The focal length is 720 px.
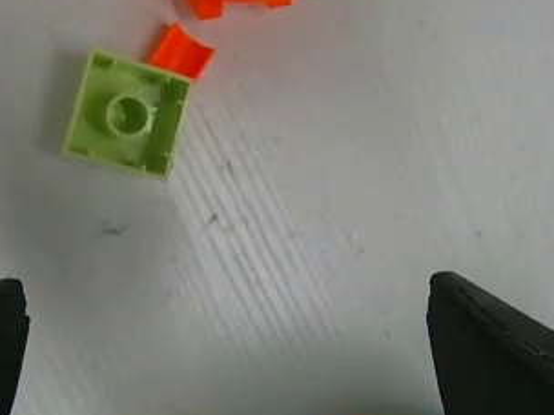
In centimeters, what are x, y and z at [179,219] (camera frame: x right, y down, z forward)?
(-3.2, 0.4, 23.8)

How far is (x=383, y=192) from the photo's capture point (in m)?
0.265

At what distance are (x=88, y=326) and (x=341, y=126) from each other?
11.0cm

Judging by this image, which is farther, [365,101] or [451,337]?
[365,101]

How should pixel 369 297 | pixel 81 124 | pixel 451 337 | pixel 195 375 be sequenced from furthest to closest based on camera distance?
1. pixel 369 297
2. pixel 195 375
3. pixel 81 124
4. pixel 451 337

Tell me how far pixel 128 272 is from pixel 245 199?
0.046 m

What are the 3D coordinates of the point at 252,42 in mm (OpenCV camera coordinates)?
(-8, -55, 241)

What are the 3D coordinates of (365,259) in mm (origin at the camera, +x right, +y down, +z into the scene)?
(32, 19, 265)

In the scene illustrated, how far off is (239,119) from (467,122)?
0.091 meters

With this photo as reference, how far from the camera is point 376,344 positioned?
27.0 centimetres

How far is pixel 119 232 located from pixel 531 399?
16.1 cm

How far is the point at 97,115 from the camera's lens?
0.686 ft

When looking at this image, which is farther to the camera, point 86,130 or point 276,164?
point 276,164

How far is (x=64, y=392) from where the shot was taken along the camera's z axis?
230 mm

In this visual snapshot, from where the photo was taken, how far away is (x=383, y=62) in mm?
260

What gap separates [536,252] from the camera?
0.293 meters

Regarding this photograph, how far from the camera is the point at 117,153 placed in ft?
0.689

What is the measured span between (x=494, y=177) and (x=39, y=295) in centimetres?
17.4

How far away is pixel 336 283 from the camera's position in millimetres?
261

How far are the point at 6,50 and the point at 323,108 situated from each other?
10.6 centimetres

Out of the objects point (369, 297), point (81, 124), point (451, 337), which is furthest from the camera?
point (369, 297)

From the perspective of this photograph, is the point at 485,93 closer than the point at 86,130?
No

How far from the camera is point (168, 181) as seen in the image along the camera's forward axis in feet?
0.773
